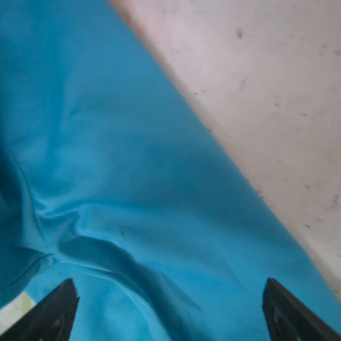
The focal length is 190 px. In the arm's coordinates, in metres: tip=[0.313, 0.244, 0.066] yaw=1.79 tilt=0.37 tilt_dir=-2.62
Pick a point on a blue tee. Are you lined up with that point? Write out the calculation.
Blue tee: at (108, 148)
Going straight down, the gripper lands at: (173, 247)
Gap right in the image ≈ -0.043 m
Gap up in the image ≈ 0.066 m
Image right, in the arm's axes = (cos(yaw), sin(yaw)) = (cos(1.79), sin(1.79)) = (-0.217, 0.976)
Image up, in the arm's axes = (-sin(yaw), cos(yaw)) = (-0.976, -0.217)
Move = gap right · image right + gap up · image up = -0.043 · (-0.217, 0.976) + 0.066 · (-0.976, -0.217) = (-0.055, -0.056) m
Target = tip + move = (0.313, 0.244) + (-0.055, -0.056) = (0.258, 0.188) m
Distance to move = √((-0.055)² + (-0.056)²) = 0.078 m
Lined up (within 0.02 m)? 0.078 ≥ 0.02, so no
